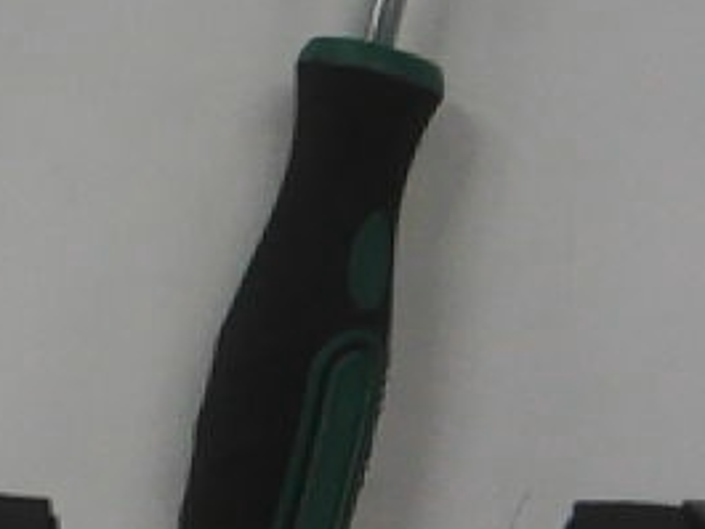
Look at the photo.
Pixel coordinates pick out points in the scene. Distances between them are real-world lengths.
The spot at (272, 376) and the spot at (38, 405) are 2.4 in apart.
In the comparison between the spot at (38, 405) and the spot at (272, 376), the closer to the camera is the spot at (272, 376).
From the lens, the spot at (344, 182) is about 9.2 in away.
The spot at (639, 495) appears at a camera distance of 9.6 in.
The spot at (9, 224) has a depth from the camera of 10.5 in.
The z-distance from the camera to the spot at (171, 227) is 10.3 in.
